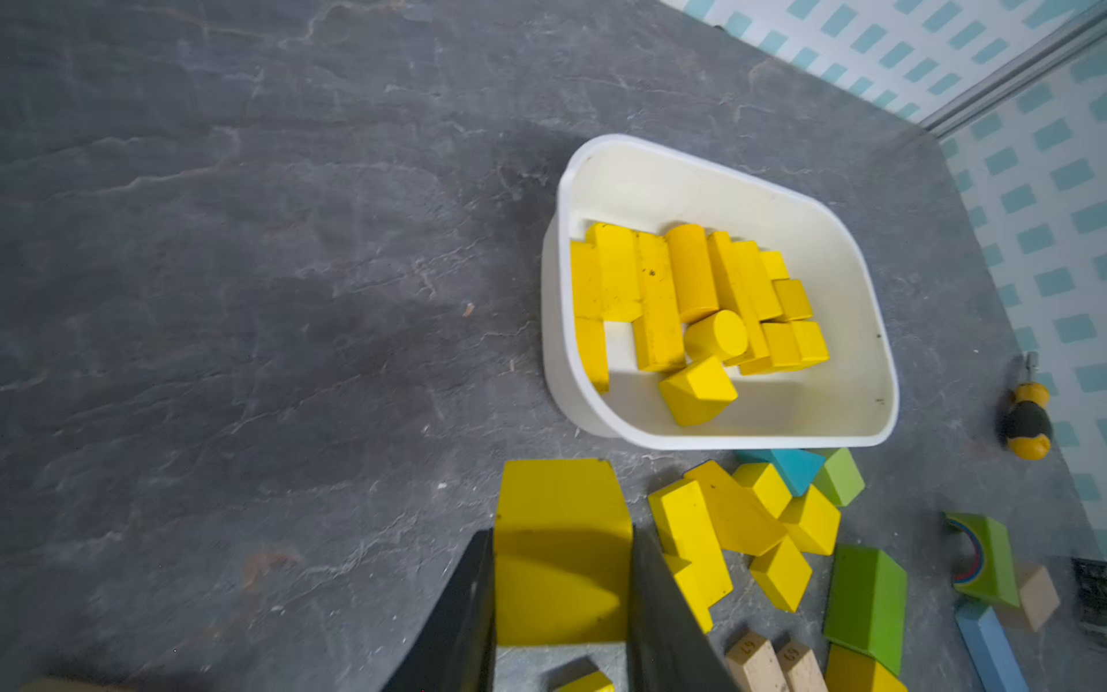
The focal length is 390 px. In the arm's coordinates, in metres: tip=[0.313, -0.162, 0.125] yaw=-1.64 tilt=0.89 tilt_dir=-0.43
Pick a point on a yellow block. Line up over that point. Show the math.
Yellow block: at (561, 521)
Going straight down, the gripper lands at: (558, 554)
Error right in the image ≈ -0.007 m
Error up in the image ≈ 0.009 m
Image right, in the arm's axes = (cos(yaw), sin(yaw)) = (cos(-1.64), sin(-1.64)) = (-0.069, -0.998)
Image up, in the arm's axes = (-sin(yaw), cos(yaw)) = (0.998, -0.069)
Move = error right × image right + error up × image up = -0.007 × (-0.069, -0.998) + 0.009 × (0.998, -0.069) = (0.009, 0.006) m
New position = tip + move = (0.313, -0.162) + (0.009, 0.006) = (0.322, -0.156) m
Distance to move = √(0.009² + 0.006²) = 0.011 m
Lined up before moving (within 0.02 m)? 0.011 < 0.02, so yes
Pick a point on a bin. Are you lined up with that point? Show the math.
Bin: at (719, 175)
Going straight down, the gripper lands at: (558, 554)
Error right in the image ≈ 0.131 m
Error up in the image ≈ 0.189 m
Image right, in the arm's axes = (cos(yaw), sin(yaw)) = (cos(-1.64), sin(-1.64)) = (-0.069, -0.998)
Image up, in the arm's axes = (-sin(yaw), cos(yaw)) = (0.998, -0.069)
Move = error right × image right + error up × image up = 0.131 × (-0.069, -0.998) + 0.189 × (0.998, -0.069) = (0.180, -0.144) m
New position = tip + move = (0.313, -0.162) + (0.180, -0.144) = (0.493, -0.306) m
Distance to move = √(0.180² + (-0.144)²) = 0.231 m
Lined up (within 0.02 m)? 0.231 ≥ 0.02, so no
